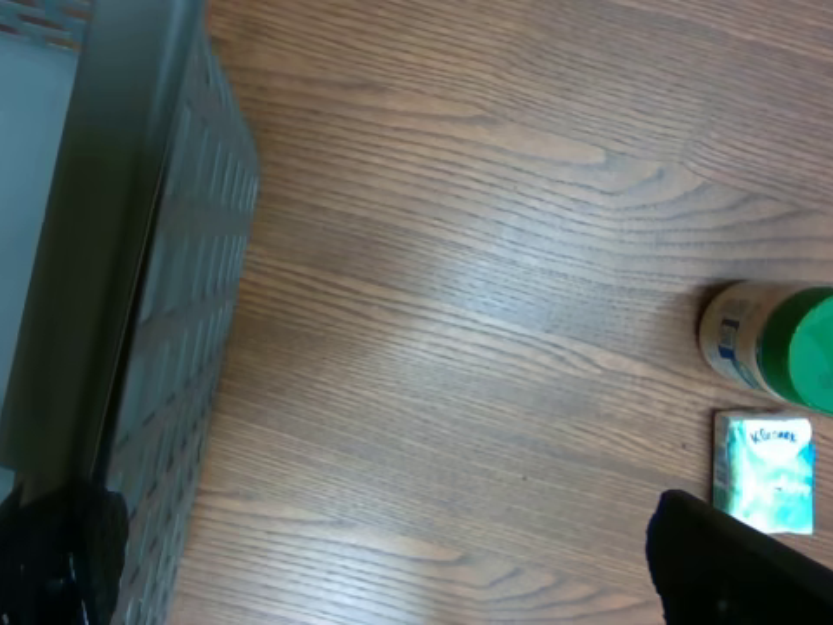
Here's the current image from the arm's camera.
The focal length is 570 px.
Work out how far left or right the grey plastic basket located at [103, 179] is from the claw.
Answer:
Roughly 4.7 cm left for the grey plastic basket located at [103, 179].
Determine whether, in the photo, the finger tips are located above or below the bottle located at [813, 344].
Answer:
The finger tips appear below the bottle located at [813, 344] in the photo.
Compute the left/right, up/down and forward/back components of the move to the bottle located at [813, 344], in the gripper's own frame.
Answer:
The hand-frame displacement from the fingertips to the bottle located at [813, 344] is 22.2 cm right, 6.8 cm down and 17.9 cm forward.
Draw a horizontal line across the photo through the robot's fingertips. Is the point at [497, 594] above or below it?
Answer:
The point at [497, 594] appears below the robot's fingertips in the photo.
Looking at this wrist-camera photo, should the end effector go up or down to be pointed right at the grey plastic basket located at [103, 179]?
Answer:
Looks like up.
